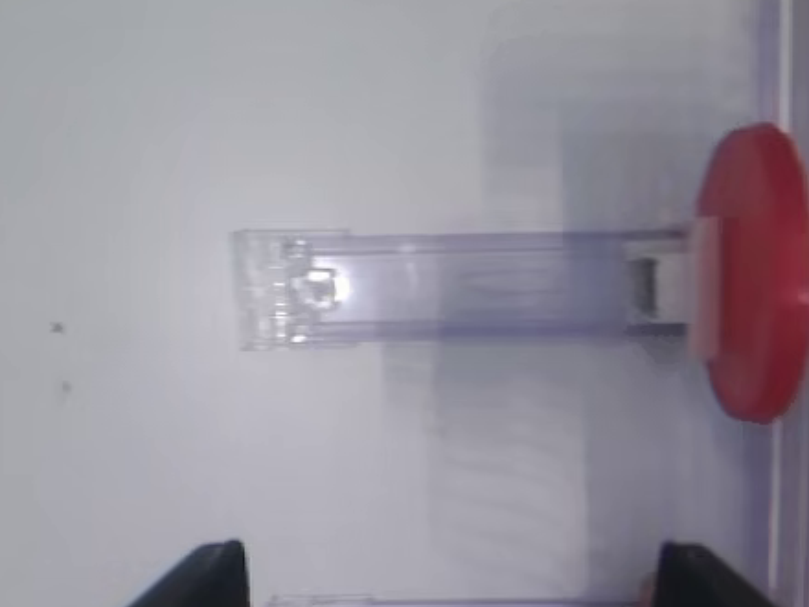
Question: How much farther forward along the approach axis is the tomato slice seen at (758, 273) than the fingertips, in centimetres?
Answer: 11.5 cm

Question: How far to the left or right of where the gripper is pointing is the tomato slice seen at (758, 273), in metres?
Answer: right: 0.078 m

